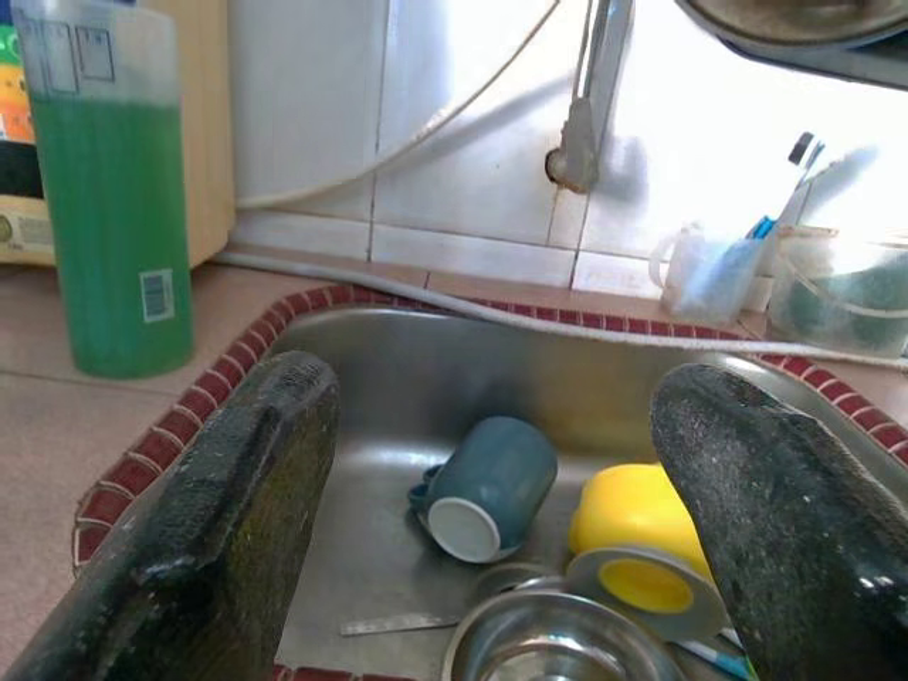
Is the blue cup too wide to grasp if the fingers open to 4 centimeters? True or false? true
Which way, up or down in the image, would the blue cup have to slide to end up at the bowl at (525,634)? down
